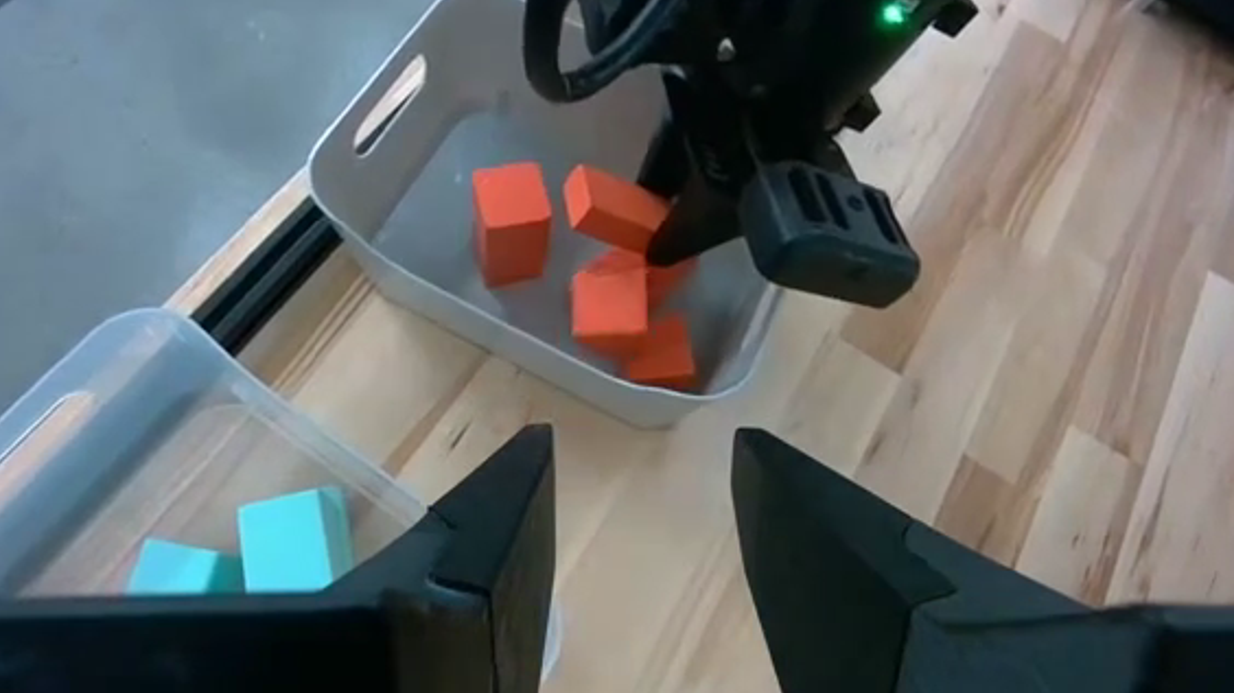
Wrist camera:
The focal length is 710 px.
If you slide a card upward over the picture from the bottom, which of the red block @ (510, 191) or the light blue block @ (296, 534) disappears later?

the red block

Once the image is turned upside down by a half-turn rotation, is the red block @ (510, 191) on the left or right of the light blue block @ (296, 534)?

left

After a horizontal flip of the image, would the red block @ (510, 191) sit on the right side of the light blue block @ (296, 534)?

no

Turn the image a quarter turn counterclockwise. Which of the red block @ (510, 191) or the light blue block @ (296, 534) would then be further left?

the red block

